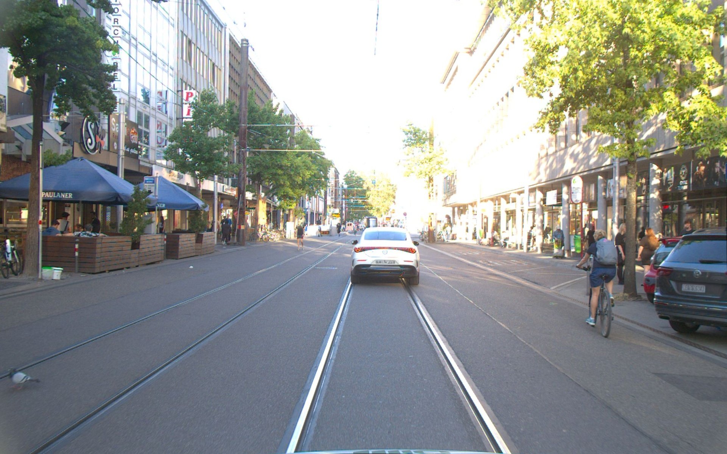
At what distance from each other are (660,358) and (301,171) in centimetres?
5234

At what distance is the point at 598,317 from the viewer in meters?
11.4

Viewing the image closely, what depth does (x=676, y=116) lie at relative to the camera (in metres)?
15.7

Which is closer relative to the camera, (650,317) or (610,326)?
(610,326)

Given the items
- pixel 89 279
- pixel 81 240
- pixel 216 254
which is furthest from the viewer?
pixel 216 254

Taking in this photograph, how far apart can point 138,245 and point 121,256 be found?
1725 mm

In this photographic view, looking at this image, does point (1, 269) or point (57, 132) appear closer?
point (1, 269)

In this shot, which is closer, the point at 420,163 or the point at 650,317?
the point at 650,317

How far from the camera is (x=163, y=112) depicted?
38.1 meters

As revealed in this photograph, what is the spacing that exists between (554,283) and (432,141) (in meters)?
42.3

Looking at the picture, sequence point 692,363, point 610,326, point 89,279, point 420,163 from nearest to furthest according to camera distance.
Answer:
point 692,363
point 610,326
point 89,279
point 420,163

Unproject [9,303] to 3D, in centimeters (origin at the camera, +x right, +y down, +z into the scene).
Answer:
(-669, 142, 1136)

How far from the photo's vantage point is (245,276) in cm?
1811

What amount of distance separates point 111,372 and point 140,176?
24.6 meters

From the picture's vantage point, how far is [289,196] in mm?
60865

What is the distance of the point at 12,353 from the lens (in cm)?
707

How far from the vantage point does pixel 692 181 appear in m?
19.4

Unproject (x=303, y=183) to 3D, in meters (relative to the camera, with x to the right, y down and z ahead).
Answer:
(-7.48, -4.30, 69.87)

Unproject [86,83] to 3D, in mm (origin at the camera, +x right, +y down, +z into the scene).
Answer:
(-8399, -3966, 18120)

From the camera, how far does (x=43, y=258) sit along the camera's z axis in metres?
15.1

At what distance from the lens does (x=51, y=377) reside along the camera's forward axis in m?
6.11

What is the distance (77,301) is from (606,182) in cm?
2203

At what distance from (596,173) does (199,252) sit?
1872 centimetres
